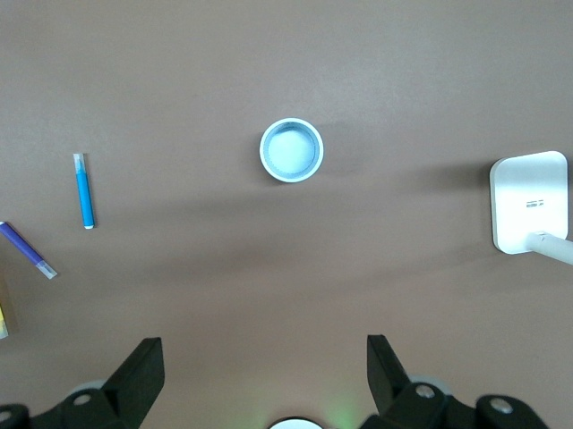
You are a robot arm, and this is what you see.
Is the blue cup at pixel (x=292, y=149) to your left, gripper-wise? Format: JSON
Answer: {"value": false}
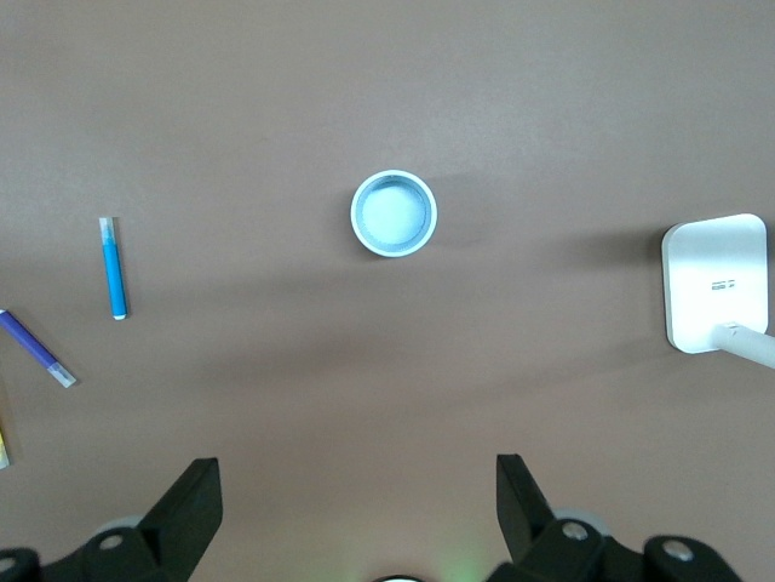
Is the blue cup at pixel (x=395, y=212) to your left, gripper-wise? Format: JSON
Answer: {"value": false}
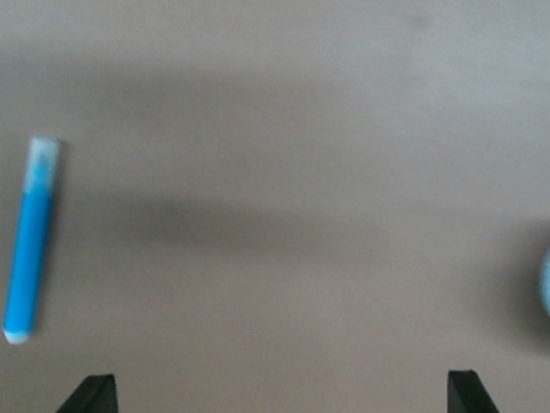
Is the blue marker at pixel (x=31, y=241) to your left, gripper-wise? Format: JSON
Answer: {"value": true}
